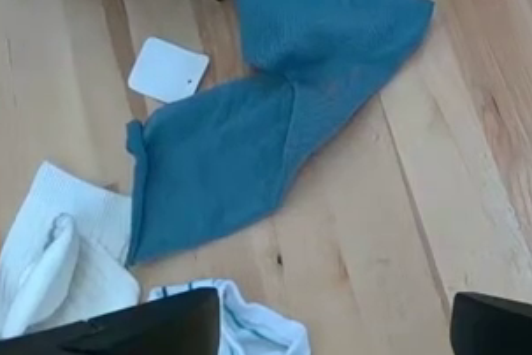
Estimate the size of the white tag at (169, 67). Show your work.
True size ≈ 3.6 cm
Edge pixels: (157, 101), (177, 47)
Apparent size = √((177 - 157)² + (101 - 47)²) = 58 px
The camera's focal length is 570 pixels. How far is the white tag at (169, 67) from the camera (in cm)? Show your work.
Distance = focal length × true size / apparent size = 570 × 3.6 / 58 = 35.4 cm
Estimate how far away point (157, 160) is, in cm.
32.7
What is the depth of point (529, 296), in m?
0.272
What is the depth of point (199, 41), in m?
0.348
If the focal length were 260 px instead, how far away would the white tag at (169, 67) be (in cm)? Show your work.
Distance = focal length × true size / apparent size = 260 × 3.6 / 58 = 16.1 cm
